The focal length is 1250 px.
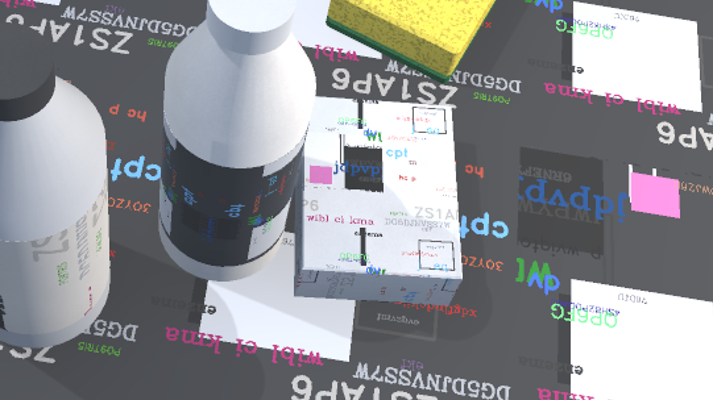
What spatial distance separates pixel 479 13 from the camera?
1.990ft

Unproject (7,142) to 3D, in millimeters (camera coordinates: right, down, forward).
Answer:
(-115, -19, 403)

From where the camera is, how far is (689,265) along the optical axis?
589 mm

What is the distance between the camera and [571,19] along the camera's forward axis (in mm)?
650

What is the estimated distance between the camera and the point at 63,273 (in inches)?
18.36

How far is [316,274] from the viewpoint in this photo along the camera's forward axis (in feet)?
1.736

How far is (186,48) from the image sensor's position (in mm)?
446

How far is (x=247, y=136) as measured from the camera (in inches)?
17.54

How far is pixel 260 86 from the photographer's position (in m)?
0.434

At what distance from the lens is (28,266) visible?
1.480ft
